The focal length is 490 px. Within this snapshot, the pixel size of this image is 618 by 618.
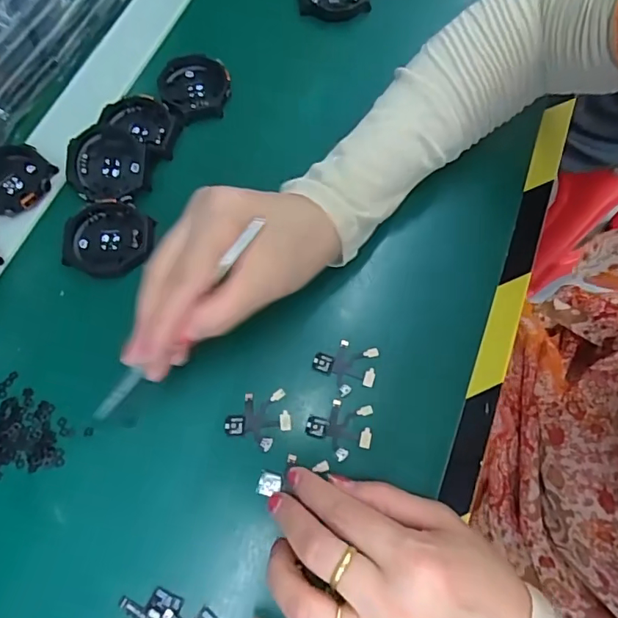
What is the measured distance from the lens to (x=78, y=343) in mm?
281

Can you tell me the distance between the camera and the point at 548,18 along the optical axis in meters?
0.284

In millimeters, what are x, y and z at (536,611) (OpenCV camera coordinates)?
(101, 135, 219)

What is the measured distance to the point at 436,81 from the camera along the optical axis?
29.0 centimetres

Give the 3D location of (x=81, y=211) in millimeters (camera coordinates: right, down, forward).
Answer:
(-143, -62, 306)

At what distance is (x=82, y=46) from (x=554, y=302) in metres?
0.446

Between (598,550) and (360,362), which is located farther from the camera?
(598,550)

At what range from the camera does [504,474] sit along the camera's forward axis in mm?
402

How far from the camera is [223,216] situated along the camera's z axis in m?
0.226

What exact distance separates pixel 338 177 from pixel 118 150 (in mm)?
149

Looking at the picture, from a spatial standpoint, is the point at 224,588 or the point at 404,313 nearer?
the point at 224,588

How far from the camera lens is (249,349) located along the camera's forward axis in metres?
0.282

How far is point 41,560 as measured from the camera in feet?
0.784

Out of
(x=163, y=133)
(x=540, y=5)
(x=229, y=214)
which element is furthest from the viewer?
(x=163, y=133)

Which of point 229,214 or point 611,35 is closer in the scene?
point 229,214

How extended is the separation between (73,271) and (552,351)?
0.381m

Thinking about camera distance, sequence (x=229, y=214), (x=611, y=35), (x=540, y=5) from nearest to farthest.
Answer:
(x=229, y=214) → (x=611, y=35) → (x=540, y=5)

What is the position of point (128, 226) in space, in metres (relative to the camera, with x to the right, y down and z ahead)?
(-0.114, -0.052, 0.308)

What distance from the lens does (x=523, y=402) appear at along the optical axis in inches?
16.67

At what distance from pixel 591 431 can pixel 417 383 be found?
0.625ft

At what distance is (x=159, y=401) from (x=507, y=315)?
0.691 feet

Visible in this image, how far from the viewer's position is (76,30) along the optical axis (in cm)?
35.3

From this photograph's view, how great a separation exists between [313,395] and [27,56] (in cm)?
29.3
